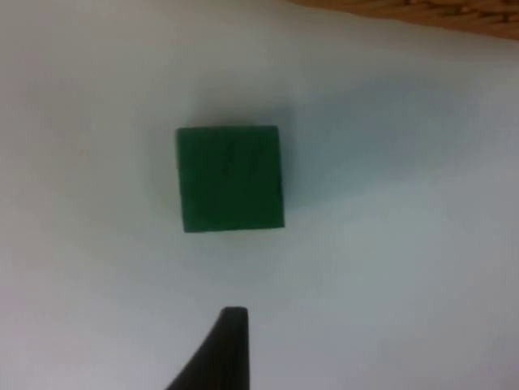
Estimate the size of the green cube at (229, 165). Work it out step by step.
True size ≈ 4.9 cm
Opposite edges: (227, 127), (233, 230)
Apparent size = √((233 − 227)² + (230 − 127)²) = 103 px
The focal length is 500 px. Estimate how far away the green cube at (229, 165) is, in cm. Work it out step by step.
Depth = focal length × true size / apparent size = 500 × 4.9 / 103 = 23.8 cm
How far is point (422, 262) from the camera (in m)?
0.30
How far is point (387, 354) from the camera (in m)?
0.30
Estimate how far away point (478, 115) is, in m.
0.30
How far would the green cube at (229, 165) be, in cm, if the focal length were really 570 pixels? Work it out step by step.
Depth = focal length × true size / apparent size = 570 × 4.9 / 103 = 27.1 cm
